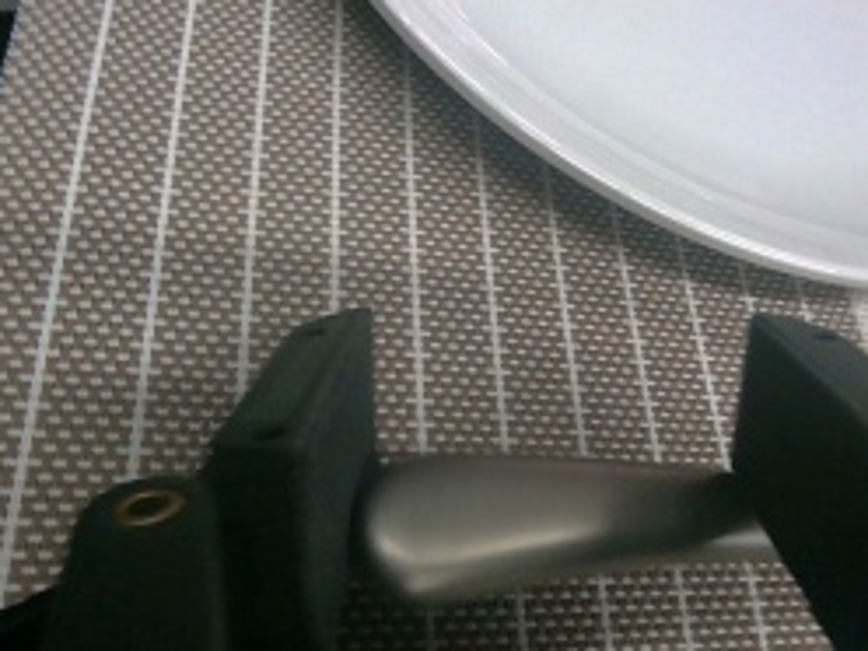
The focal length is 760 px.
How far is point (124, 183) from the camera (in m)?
0.114
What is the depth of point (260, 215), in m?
0.119
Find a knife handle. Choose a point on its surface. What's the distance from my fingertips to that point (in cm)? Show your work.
Where the fingertips would meet: at (554, 397), depth ≈ 11.4 cm
Knife handle: at (537, 526), depth ≈ 8.5 cm
Ahead = object depth − fingertip depth = 8.5 − 11.4 = -2.9 cm
Right of the fingertips ≈ -0.4 cm
Down from the fingertips ≈ 1.3 cm
Distance = √(ahead² + right² + down²) = √((-2.9)² + (-0.4)² + 1.3²) = 3.2 cm
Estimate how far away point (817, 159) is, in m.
0.163
